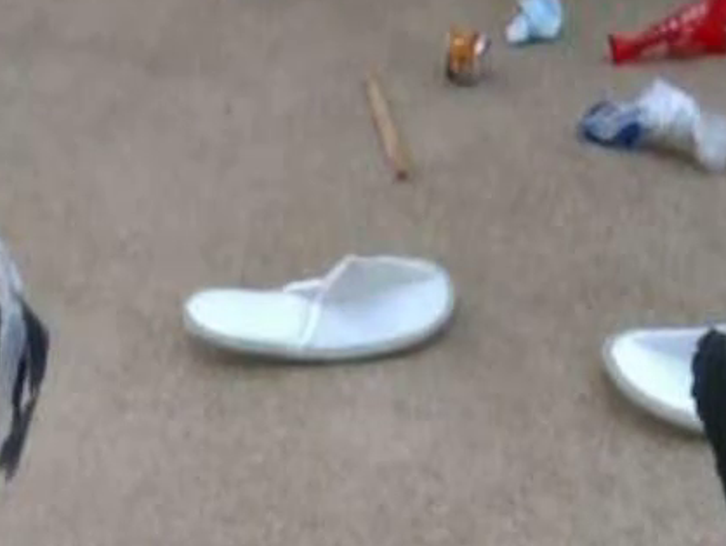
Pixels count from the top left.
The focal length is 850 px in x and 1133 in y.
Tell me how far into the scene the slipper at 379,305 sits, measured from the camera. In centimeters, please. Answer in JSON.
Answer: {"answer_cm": 79}
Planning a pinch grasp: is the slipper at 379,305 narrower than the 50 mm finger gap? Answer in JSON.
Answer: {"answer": false}
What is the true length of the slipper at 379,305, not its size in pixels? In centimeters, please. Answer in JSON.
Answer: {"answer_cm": 25}
